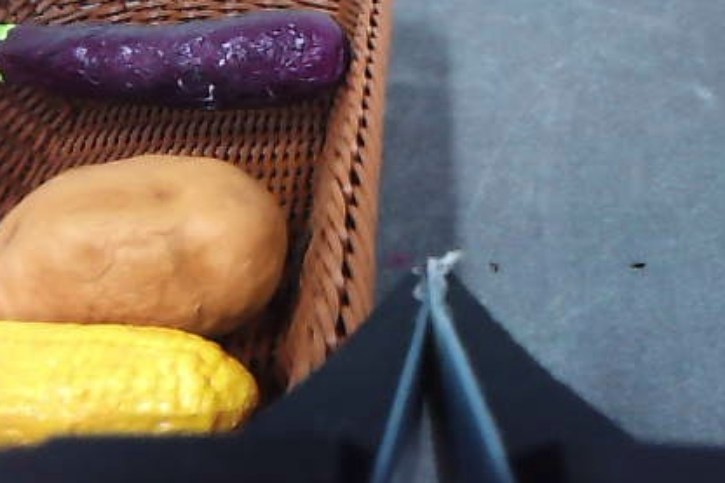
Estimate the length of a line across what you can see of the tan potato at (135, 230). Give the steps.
Real size ≈ 5.3 cm
Endpoints: (128, 323), (142, 155)
Size in the image = √((142 - 128)² + (323 - 155)²) = 169 px
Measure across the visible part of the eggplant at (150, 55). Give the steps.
Real size ≈ 3.2 cm
Endpoints: (149, 25), (153, 103)
Size in the image = √((153 - 149)² + (103 - 25)²) = 78 px
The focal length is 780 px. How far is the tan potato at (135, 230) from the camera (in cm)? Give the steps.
Distance = focal length · real size / size in the image = 780 · 5.3 / 169 = 24.5 cm
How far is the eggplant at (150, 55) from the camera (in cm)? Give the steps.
Distance = focal length · real size / size in the image = 780 · 3.2 / 78 = 32.0 cm
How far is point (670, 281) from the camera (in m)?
0.281
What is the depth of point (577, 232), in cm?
30.4
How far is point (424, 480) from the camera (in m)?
0.203
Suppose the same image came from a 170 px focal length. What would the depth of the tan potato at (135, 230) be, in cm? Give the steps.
Distance = focal length · real size / size in the image = 170 · 5.3 / 169 = 5.3 cm
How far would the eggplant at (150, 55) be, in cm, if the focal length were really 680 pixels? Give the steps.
Distance = focal length · real size / size in the image = 680 · 3.2 / 78 = 27.9 cm
